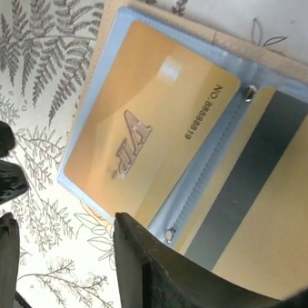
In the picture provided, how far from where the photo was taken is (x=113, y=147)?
0.628ft

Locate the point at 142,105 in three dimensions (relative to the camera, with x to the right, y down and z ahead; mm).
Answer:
(-6, -21, 180)

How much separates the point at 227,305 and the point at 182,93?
114mm

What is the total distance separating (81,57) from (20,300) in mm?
177

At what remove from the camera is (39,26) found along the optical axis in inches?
8.98

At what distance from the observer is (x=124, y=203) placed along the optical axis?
196mm

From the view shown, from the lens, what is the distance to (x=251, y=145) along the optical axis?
0.517ft

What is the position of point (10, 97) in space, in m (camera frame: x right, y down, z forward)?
(-0.095, -0.038, 0.251)

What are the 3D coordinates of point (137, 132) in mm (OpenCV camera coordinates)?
(-8, -10, 183)

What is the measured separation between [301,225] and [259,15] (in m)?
0.079

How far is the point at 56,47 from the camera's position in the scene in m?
0.222

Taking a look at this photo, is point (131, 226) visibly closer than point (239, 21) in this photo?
Yes

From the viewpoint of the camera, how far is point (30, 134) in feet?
0.793

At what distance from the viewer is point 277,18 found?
0.158 meters

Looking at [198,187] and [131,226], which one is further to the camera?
[198,187]

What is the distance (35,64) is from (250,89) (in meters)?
0.134

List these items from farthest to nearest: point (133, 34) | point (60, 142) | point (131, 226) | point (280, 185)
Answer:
point (60, 142)
point (133, 34)
point (280, 185)
point (131, 226)

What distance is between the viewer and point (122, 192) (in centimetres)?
19.5

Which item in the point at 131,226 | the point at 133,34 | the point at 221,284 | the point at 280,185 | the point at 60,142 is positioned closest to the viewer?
the point at 221,284

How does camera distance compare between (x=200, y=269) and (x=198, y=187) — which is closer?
(x=200, y=269)

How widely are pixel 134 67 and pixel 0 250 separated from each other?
0.109 meters

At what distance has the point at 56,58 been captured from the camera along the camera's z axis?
0.223 metres

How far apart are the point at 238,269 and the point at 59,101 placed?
131 millimetres
